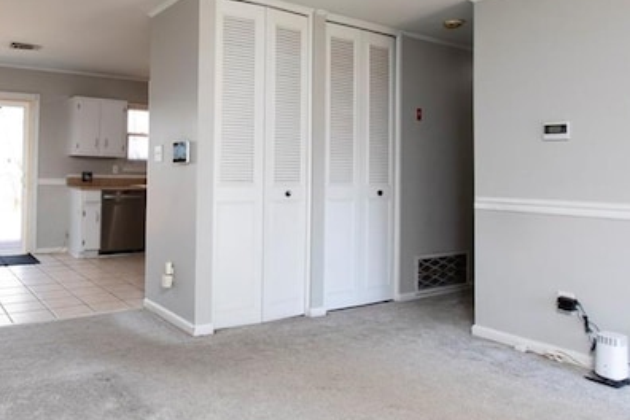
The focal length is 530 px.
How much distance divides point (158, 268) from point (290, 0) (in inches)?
87.9

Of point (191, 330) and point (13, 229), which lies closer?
point (191, 330)

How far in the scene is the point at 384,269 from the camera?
4798 mm

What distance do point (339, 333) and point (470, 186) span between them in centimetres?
231

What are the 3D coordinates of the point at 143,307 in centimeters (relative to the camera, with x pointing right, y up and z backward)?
(-137, -78, -417)

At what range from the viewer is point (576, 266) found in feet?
11.2

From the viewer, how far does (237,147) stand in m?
3.72

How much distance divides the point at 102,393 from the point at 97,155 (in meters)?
4.82

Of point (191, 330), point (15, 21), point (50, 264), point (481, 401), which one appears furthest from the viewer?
point (50, 264)

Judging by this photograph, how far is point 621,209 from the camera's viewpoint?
322cm

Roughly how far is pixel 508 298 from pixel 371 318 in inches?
38.9

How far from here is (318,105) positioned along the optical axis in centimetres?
417

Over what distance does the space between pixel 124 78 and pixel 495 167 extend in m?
5.23

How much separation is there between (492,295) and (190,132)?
91.5 inches

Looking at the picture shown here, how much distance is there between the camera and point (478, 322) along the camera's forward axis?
392cm

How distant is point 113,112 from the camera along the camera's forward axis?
263 inches

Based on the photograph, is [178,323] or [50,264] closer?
[178,323]

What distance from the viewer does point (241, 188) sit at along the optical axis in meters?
3.76

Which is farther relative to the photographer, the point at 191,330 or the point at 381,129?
the point at 381,129

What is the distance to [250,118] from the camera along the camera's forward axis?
3777mm

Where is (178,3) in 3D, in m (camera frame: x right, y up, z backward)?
(-0.98, 1.49, -3.68)

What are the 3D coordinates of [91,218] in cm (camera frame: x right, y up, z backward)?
(-279, -11, -638)

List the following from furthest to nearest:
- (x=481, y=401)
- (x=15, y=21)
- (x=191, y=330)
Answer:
1. (x=15, y=21)
2. (x=191, y=330)
3. (x=481, y=401)
